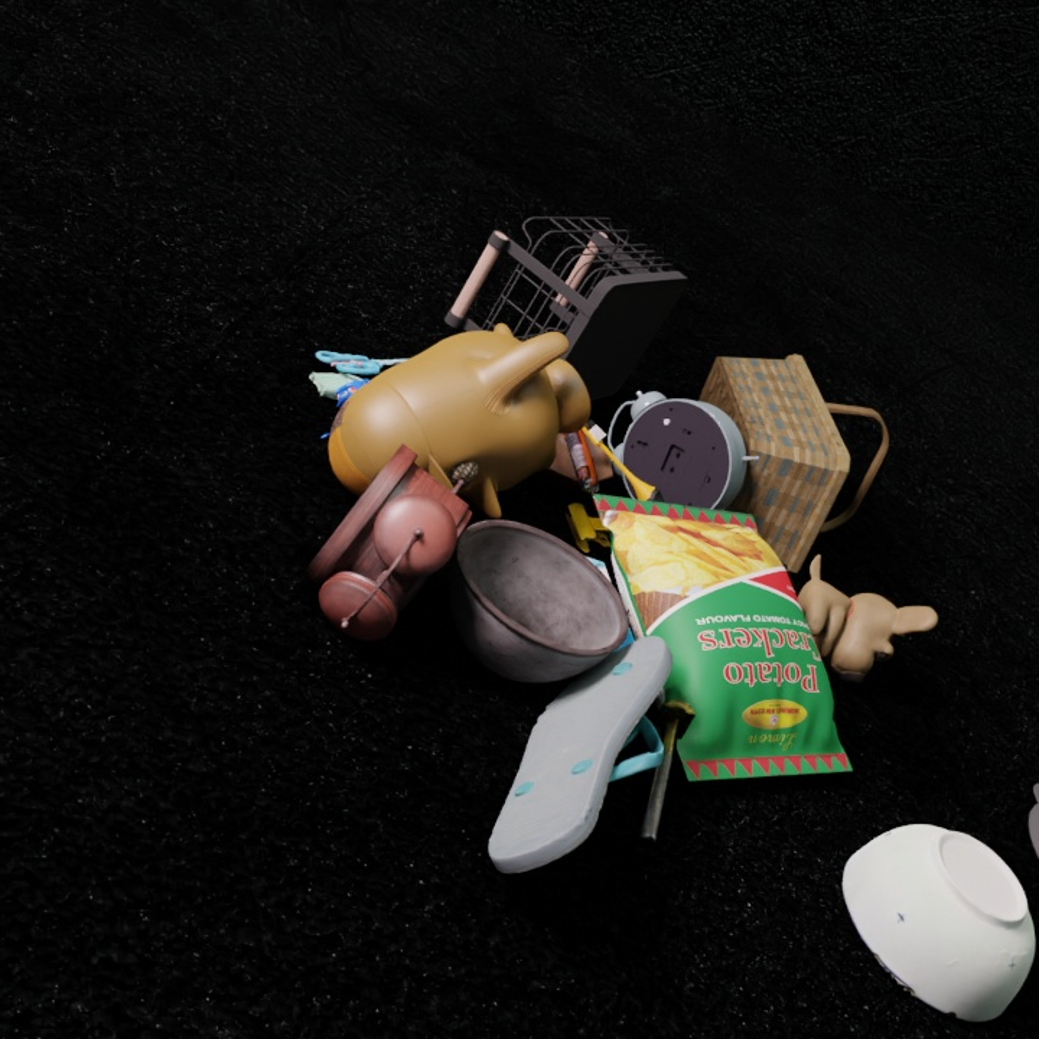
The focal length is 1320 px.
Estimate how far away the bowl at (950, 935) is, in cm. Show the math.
Opposite edges: (937, 826), (939, 1011)
Actual span across the view ≈ 13.9 cm
Apparent span = √((939 − 937)² + (1011 − 826)²) = 185 px
Distance from the camera = focal length × actual span / apparent span = 1320 × 13.9 / 185 = 99.2 cm
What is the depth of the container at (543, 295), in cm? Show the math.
Opposite edges: (482, 249), (653, 343)
Actual span across the view ≈ 20.8 cm
Apparent span = √((653 − 482)² + (343 − 249)²) = 195 px
Distance from the camera = focal length × actual span / apparent span = 1320 × 20.8 / 195 = 140.8 cm
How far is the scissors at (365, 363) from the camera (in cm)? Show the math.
Opposite edges: (315, 353), (401, 363)
Actual span across the view ≈ 8.3 cm
Apparent span = √((401 − 315)² + (363 − 353)²) = 87 px
Distance from the camera = focal length × actual span / apparent span = 1320 × 8.3 / 87 = 125.9 cm
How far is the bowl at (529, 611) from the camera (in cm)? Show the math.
Opposite edges: (452, 604), (622, 604)
Actual span across the view ≈ 12.9 cm
Apparent span = 622 − 452 = 170 px
Distance from the camera = focal length × actual span / apparent span = 1320 × 12.9 / 170 = 100.2 cm
